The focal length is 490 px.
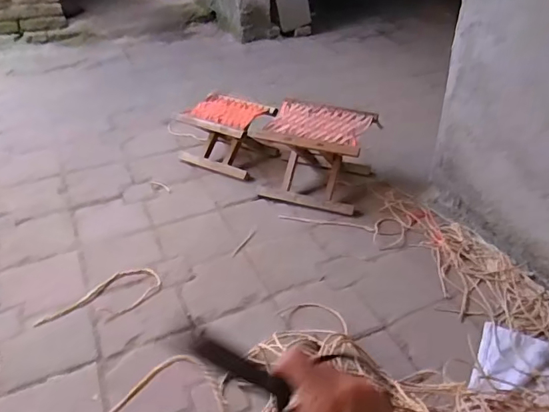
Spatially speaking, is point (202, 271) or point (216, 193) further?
point (216, 193)

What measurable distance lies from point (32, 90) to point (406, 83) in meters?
1.864

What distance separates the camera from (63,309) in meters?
1.233

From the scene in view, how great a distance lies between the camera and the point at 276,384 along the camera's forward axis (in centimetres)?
35.2

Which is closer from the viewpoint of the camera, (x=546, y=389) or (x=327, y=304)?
(x=546, y=389)

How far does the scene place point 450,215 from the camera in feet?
4.915

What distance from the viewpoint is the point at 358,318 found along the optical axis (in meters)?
1.173

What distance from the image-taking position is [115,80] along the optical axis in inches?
94.19

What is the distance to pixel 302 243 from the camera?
4.604 ft

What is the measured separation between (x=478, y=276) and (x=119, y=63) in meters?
2.082

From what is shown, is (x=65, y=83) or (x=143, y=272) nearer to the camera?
(x=143, y=272)

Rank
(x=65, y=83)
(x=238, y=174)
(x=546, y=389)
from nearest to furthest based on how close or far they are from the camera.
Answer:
(x=546, y=389), (x=238, y=174), (x=65, y=83)

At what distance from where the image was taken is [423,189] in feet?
5.184

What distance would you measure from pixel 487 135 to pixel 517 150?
102 mm

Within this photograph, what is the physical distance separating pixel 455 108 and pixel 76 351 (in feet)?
3.788

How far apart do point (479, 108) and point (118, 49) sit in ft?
6.902

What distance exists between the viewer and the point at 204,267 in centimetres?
132.9

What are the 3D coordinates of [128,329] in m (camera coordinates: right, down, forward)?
(-0.332, 0.282, 1.140)

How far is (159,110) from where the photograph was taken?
2143 mm

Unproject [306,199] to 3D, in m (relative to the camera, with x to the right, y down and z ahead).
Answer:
(0.103, -0.022, 1.569)

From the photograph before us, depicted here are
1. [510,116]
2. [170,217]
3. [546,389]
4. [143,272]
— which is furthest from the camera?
[170,217]

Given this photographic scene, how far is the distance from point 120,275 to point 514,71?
1.124 m

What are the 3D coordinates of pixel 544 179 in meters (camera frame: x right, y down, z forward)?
(0.664, -0.066, 1.158)
